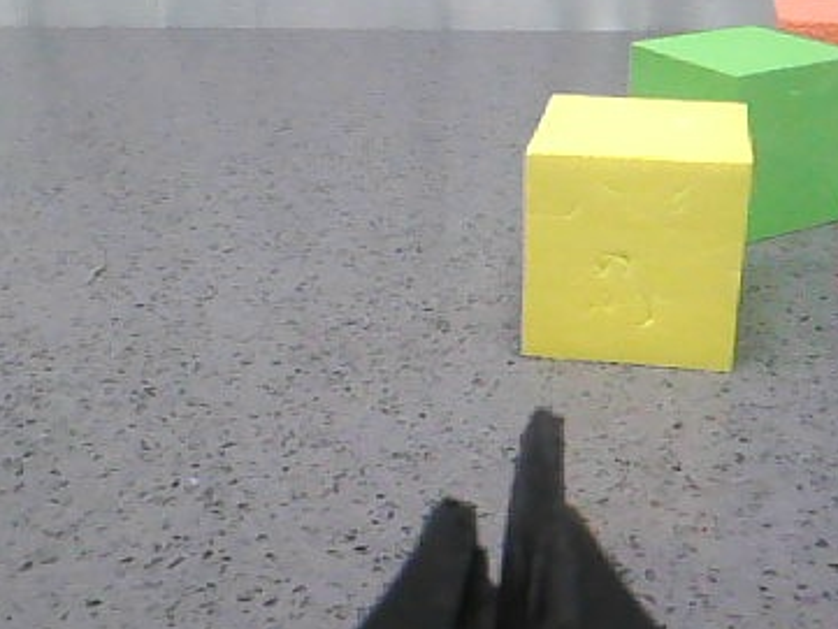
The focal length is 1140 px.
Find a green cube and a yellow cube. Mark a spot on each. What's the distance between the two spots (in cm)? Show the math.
Green cube: pixel (797, 82), depth ≈ 39.1 cm
Yellow cube: pixel (637, 182), depth ≈ 30.1 cm
Offset in the image plane ≈ 7.9 cm
Depth offset = 39.1 - 30.1 = 9.0 cm
Total distance = √(offset in the image plane² + depth offset²) = √(7.9² + 9.0²) = 12.0 cm
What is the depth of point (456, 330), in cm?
34.5
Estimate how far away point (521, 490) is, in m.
0.127
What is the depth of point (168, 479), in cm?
27.3
